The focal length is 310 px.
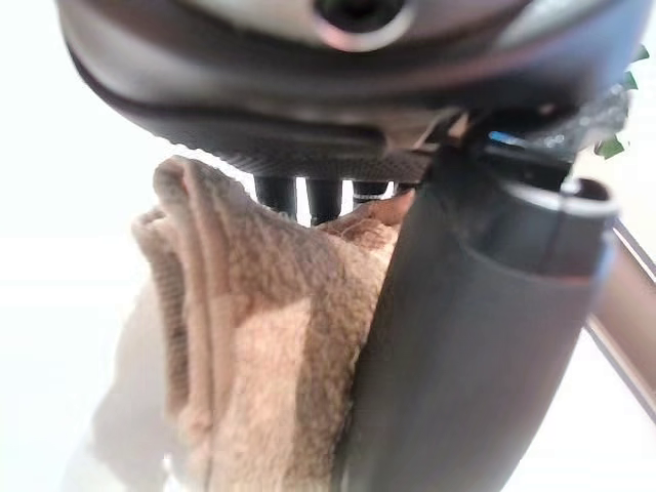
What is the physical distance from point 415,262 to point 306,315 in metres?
0.031

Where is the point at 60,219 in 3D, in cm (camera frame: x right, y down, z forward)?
(-10.6, -1.4, 11.5)

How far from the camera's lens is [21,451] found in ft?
0.273

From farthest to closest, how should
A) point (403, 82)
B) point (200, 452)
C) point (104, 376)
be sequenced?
point (104, 376), point (200, 452), point (403, 82)

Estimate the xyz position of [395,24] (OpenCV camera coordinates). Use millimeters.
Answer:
(8, -34, 45)

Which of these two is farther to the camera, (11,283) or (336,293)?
(11,283)

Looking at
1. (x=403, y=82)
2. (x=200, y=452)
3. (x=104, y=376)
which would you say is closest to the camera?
(x=403, y=82)

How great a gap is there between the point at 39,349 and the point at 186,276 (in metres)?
0.062

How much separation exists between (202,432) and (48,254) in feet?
0.293

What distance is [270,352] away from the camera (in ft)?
0.248

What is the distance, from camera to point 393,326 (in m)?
0.067

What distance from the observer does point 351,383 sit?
77 mm

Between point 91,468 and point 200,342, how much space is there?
0.180 ft

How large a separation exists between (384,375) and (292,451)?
1.24 inches

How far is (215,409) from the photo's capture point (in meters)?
0.074

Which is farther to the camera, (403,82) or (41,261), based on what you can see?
(41,261)

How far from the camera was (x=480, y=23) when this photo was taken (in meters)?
0.044

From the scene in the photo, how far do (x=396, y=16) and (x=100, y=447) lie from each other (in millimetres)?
129

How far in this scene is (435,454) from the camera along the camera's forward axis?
0.210 ft

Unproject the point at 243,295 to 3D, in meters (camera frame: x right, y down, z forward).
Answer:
(-0.025, 0.009, 0.077)

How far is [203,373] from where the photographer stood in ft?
0.250

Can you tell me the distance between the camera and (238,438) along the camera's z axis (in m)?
0.073

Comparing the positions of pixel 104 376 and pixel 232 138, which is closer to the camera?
pixel 232 138
